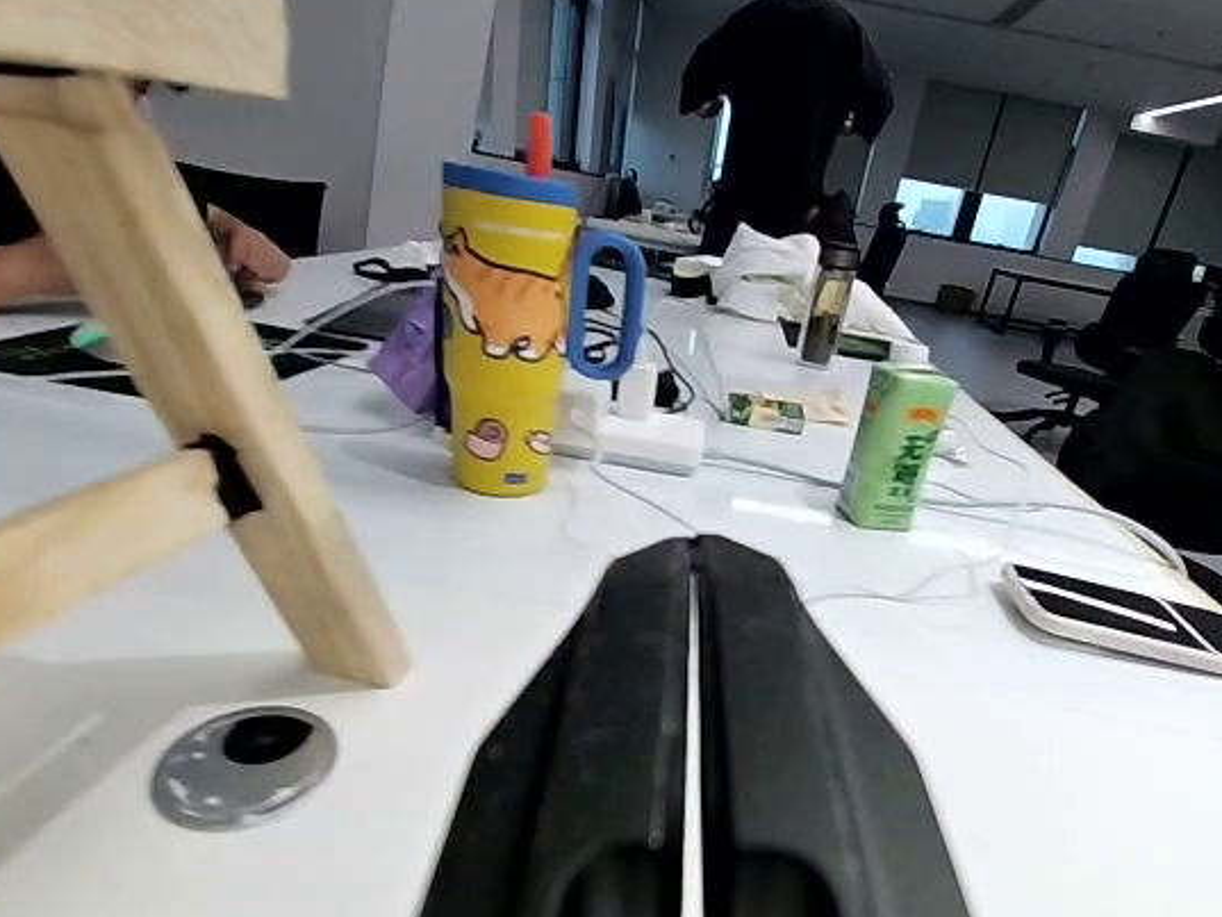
- 0.8 inches: is the leg at 98,180 wider than that?
A. No B. Yes
- B. Yes
